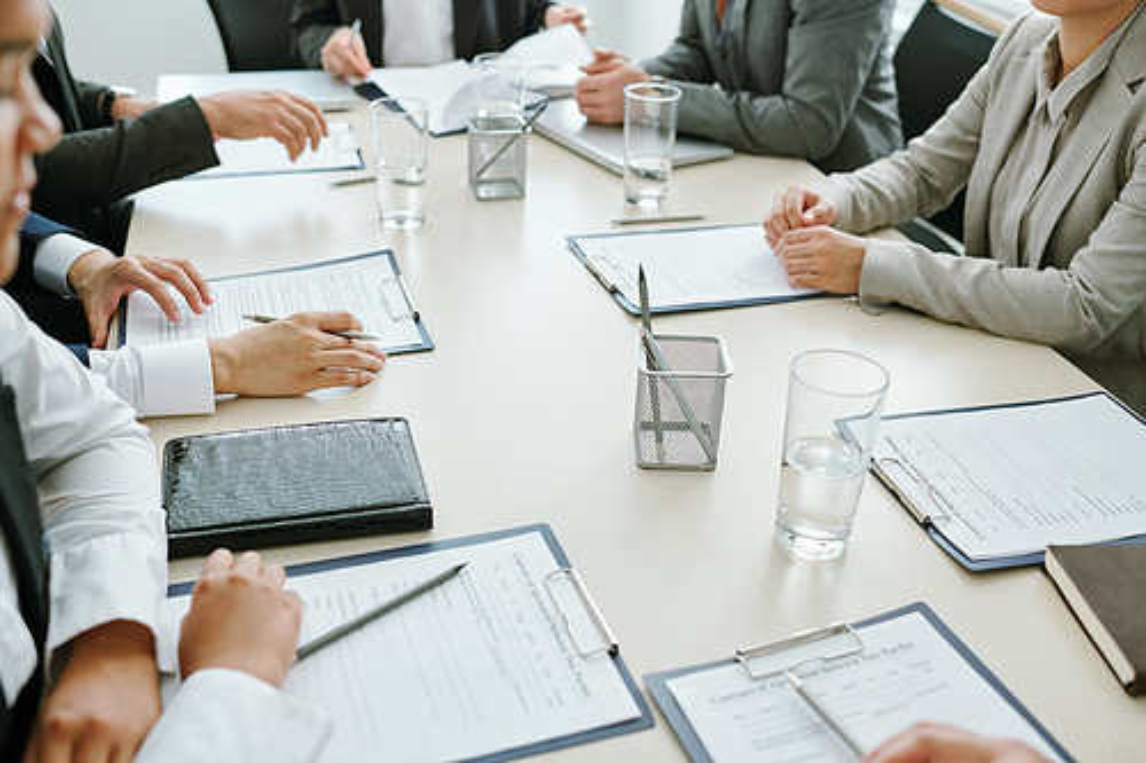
<question>how long the black leather notebook at (292, 486) in real life
Answer in cm. No need to be exact. Reply in plain English.</question>
<answer>It's 18 centimetres long.</answer>
<question>Which has the larger distance to the camera, the clipboard at (388, 296) or the black leather notebook at (292, 486)? Reply in plain English.</question>
<answer>That would be the clipboard.</answer>
<question>Am I right that the glass of water at (826, 450) is wider than 2.7 centimetres? Answer yes or no.</question>
<answer>yes</answer>
<question>Measure the glass of water at (826, 450) for me, longest side. Answer in cm. No need to be exact. Reply in plain English.</question>
<answer>My estimate is 14 centimetres.</answer>
